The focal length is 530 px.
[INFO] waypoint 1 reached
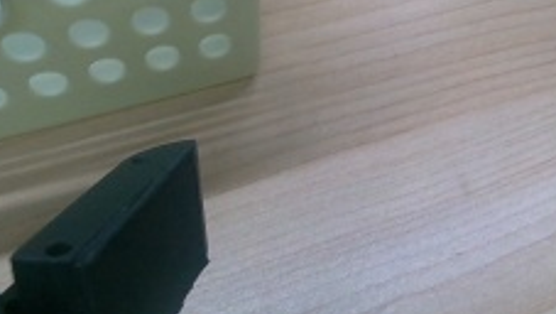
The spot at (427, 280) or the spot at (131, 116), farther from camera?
spot at (131, 116)

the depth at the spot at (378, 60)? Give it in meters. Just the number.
0.19

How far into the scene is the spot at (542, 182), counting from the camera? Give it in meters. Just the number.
0.16

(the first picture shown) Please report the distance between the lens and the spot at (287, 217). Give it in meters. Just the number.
0.16

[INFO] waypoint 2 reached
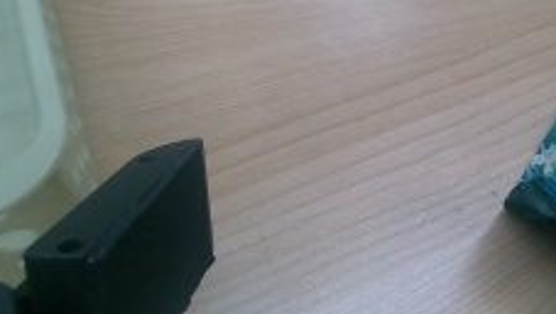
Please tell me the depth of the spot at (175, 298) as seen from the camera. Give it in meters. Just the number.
0.09

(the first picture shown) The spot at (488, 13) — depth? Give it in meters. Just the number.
0.20

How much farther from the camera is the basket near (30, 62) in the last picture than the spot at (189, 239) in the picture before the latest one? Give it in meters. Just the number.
0.04

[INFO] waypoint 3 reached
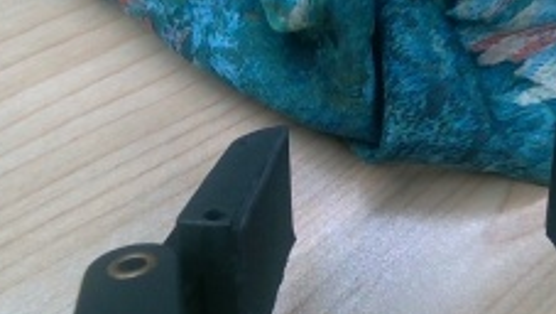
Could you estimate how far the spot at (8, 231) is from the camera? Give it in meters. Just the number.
0.15

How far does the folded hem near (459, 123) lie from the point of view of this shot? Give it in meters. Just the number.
0.12

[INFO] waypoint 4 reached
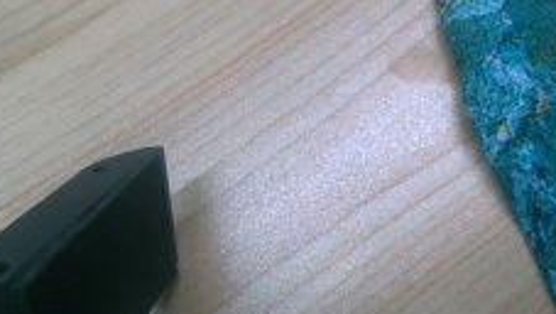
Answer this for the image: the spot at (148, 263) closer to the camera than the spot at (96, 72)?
Yes

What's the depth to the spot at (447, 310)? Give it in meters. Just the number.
0.09

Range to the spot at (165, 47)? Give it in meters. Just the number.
0.12

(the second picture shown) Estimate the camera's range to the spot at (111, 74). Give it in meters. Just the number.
0.25

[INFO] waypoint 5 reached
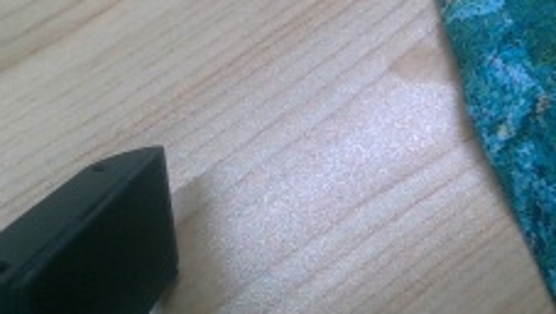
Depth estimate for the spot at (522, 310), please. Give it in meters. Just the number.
0.09

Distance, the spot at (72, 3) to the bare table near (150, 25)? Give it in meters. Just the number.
0.02

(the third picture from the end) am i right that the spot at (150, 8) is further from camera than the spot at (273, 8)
Yes

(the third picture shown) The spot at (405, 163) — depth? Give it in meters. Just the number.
0.14

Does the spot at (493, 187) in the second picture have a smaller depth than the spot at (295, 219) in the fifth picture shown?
No

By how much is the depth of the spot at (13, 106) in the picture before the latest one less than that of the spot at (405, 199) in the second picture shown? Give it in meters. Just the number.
0.09

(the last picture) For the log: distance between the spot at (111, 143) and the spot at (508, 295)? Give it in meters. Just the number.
0.08

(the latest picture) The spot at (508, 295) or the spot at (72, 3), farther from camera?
spot at (72, 3)

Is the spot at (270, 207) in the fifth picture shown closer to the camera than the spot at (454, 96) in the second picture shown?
Yes

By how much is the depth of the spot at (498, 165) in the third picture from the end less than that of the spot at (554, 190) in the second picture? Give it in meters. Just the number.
0.02

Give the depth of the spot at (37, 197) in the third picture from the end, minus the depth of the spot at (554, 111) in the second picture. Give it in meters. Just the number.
-0.08

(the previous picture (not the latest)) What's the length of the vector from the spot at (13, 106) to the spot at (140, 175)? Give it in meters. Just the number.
0.05

